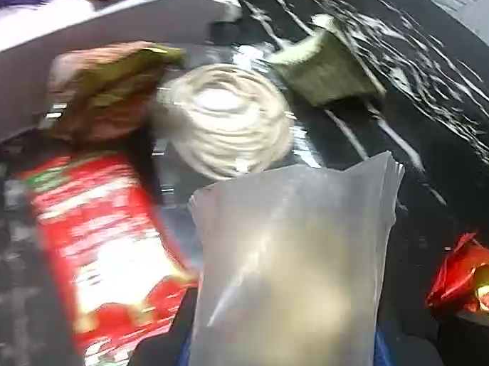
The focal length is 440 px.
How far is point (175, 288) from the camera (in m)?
0.173
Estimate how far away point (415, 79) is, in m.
0.310
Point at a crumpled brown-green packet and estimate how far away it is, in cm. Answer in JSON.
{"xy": [112, 84], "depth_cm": 18.9}
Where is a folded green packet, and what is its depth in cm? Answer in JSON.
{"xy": [326, 62], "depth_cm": 25.4}
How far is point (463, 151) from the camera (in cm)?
26.2
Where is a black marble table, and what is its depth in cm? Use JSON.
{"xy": [461, 126], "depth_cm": 27.8}
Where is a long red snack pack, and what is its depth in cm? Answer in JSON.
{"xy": [105, 254], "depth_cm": 17.7}
